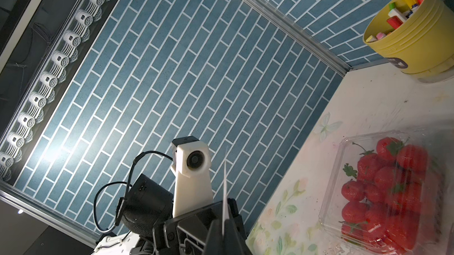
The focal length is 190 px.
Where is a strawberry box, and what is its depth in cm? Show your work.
Location: (381, 208)
Edge pixels: (372, 253), (404, 131)
Size in the image = sqrt((404 - 372)^2 + (253 - 131)^2) = 126 px
Real size: about 20.0 cm
Distance = focal length * real size / size in the image = 190 * 20.0 / 126 = 30.2 cm
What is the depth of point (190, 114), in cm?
72.4
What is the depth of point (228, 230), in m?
0.084
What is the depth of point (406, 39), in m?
0.347
